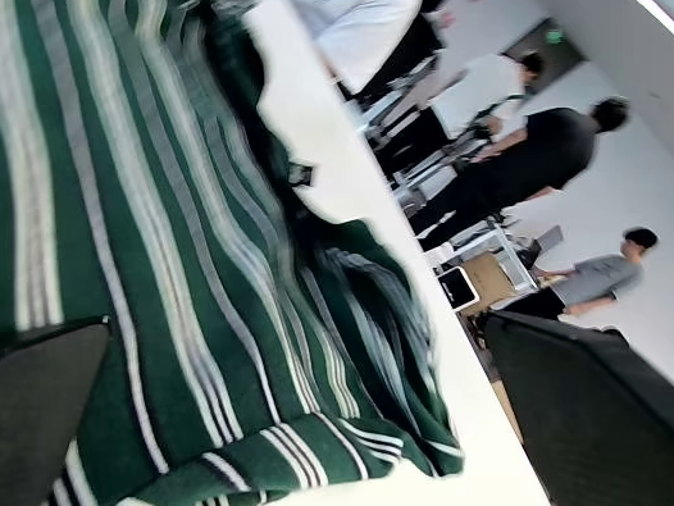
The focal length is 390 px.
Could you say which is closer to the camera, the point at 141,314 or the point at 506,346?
the point at 506,346

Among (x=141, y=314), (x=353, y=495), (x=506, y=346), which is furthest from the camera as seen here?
(x=353, y=495)

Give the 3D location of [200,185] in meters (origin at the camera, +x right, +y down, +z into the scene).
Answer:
(-0.065, -0.032, 0.182)

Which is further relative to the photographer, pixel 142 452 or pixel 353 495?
pixel 353 495

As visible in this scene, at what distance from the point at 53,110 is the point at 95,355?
0.099 metres

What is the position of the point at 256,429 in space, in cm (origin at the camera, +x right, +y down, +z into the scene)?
(-2.9, 6.4, 13.6)

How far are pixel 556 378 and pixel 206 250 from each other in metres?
0.133

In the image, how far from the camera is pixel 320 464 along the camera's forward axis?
0.147m

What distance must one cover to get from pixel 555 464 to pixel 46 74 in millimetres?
196

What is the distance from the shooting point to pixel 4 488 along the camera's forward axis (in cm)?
6.5

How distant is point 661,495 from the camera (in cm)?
5.0

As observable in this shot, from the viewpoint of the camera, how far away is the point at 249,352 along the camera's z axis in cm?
15.0

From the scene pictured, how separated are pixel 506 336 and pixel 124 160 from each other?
0.149 m

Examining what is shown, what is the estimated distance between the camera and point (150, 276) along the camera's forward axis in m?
0.134

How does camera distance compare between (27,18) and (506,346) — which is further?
(27,18)

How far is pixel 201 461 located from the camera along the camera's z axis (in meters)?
0.114

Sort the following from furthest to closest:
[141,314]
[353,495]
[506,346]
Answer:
1. [353,495]
2. [141,314]
3. [506,346]

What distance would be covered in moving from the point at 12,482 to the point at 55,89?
0.138 meters

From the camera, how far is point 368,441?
7.06 inches

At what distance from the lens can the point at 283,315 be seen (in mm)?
176

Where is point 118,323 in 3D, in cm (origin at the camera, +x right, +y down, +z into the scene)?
(-6.9, 2.2, 11.8)

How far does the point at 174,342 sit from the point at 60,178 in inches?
2.66

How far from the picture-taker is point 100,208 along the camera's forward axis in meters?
0.133
